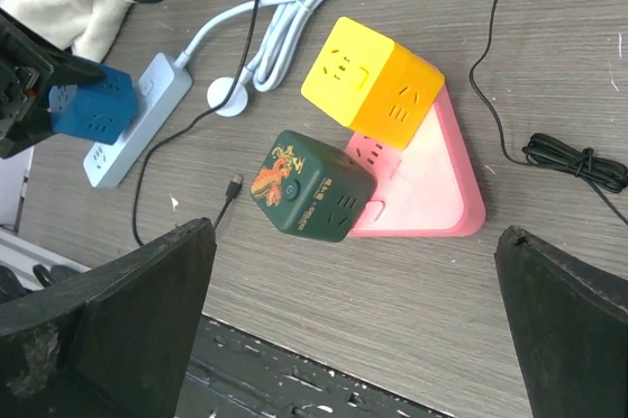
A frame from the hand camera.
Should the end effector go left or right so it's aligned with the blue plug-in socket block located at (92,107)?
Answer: Left.
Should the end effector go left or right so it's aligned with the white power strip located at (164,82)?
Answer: Left.
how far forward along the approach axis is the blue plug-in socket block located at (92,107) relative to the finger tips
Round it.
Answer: Approx. 11in.
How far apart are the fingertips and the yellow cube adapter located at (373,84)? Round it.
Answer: Approx. 6in.
